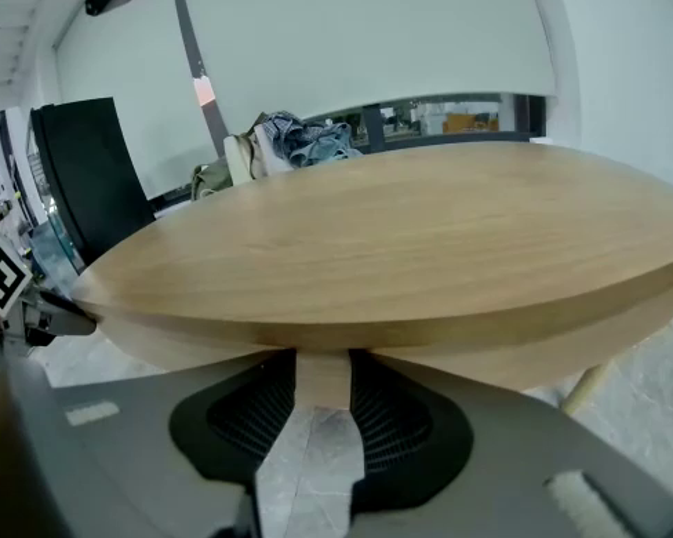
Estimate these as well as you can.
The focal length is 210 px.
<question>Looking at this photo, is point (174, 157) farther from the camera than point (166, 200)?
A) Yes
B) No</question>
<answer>B</answer>
